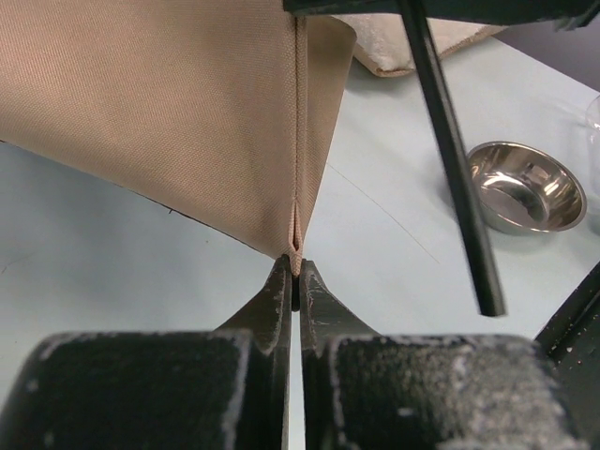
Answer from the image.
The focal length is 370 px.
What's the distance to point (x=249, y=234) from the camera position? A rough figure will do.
0.15 meters
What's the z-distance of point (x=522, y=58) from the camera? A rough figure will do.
0.57 meters
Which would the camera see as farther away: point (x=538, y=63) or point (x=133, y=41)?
point (x=538, y=63)
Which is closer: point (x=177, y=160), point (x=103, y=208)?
point (x=177, y=160)
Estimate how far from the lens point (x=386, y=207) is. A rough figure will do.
0.37 meters
